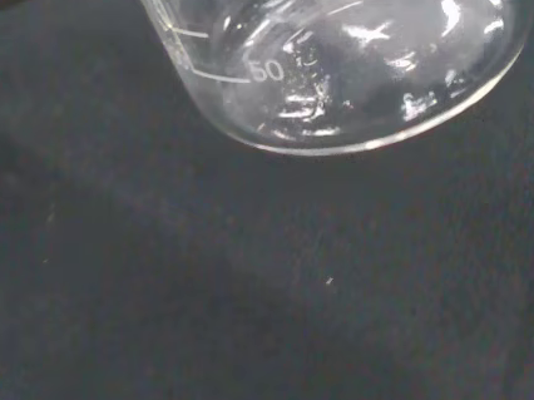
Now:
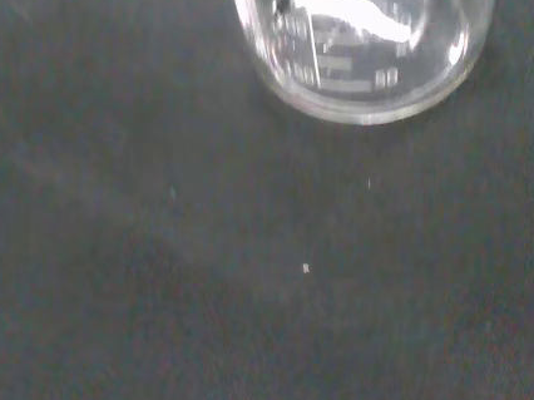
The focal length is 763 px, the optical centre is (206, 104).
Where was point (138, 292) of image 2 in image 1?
[211, 291]
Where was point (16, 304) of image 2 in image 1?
[119, 294]
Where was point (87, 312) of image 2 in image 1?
[173, 304]
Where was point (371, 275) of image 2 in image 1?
[378, 289]
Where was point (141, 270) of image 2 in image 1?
[212, 275]
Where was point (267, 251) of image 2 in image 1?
[305, 268]
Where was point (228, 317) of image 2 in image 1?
[278, 313]
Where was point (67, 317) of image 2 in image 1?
[158, 306]
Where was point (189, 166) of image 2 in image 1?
[245, 201]
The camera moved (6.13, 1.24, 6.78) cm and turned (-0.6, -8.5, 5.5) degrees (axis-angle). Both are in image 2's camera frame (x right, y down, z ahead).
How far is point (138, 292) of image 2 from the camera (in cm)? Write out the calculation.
Same point in image 1: (211, 291)
Lens distortion: small
Corrected for the turn = (211, 291) rotated by (0.6, 8.5, -5.5) degrees = (343, 278)
Parallax in x = 343 − 138 = 205 px
Pixels from centre = 343 − 206 = 137 px
Depth = (focal length × move right − pixels from centre × move ahead) / parallax = (763 × 6.13 − 137 × 6.78) / 205 = (4677.19 − 928.86) / 205 = 3748.33 / 205 = 18.3 cm
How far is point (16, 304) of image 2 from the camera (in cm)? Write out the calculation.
Same point in image 1: (119, 294)
Lens distortion: small
Corrected for the turn = (119, 294) rotated by (0.6, 8.5, -5.5) degrees = (251, 287)
Parallax in x = 251 − 16 = 235 px
Pixels from centre = 251 − 206 = 45 px
Depth = (focal length × move right − pixels from centre × move ahead) / parallax = (763 × 6.13 − 45 × 6.78) / 235 = (4677.19 − 305.1) / 235 = 4372.09 / 235 = 18.6 cm
